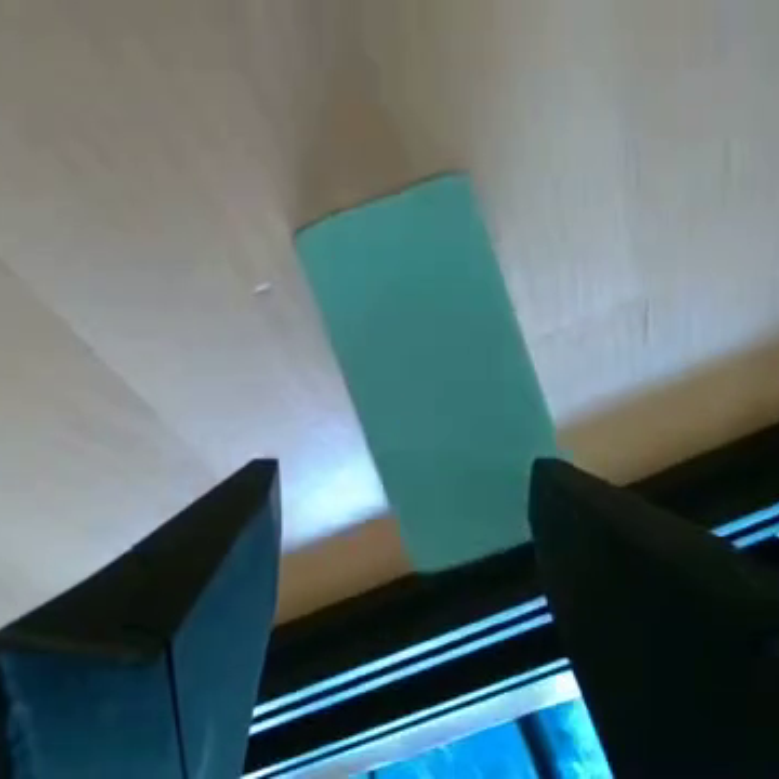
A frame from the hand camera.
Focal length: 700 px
1. If I wanted my jaws lined up with the teal block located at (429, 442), how far would I slide sideways? Report lengths in centimetres. Count left as positive.
-0.5
2. how far do the fingers have to go forward to get to the teal block
Report lengths in centimetres.
0.6
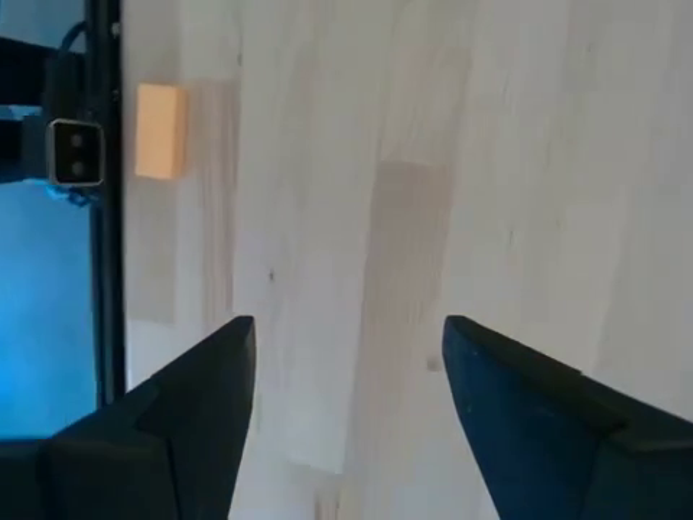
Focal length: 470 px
3. If I wanted my jaws lined up with the orange block, how far would I slide sideways? Report lengths in centimetres. Positive means left.
11.5
4. how far do the fingers have to go forward to get to the orange block
Report lengths in centimetres.
24.1
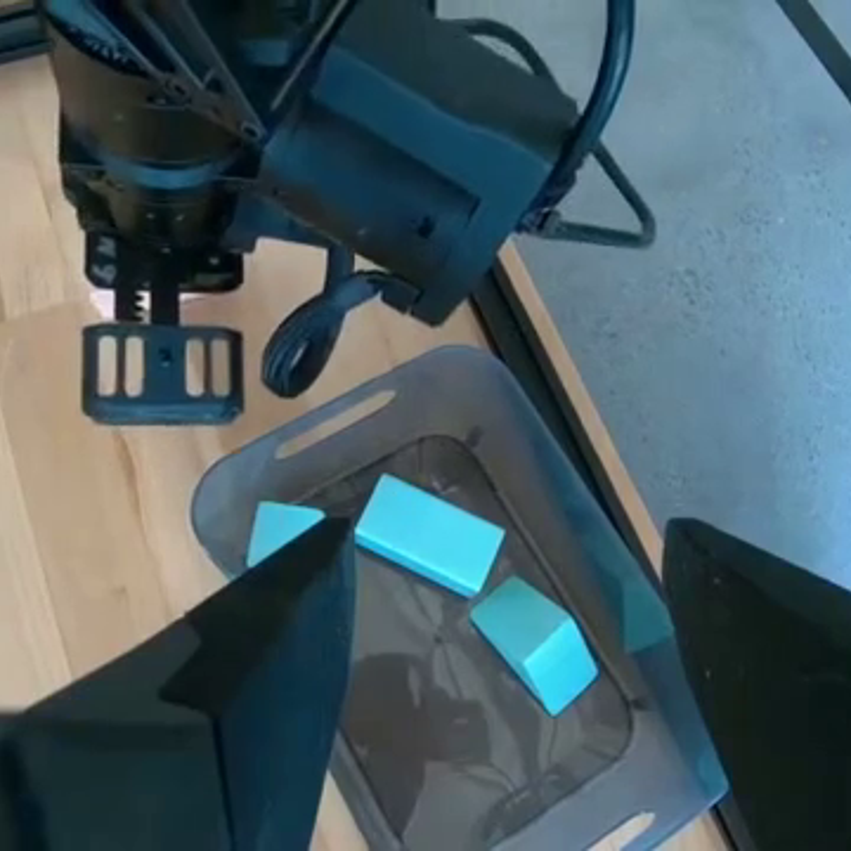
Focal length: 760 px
5. how far do the fingers have to go forward to get to the grey bin located at (455, 639)
Report lengths in centimetres.
20.6
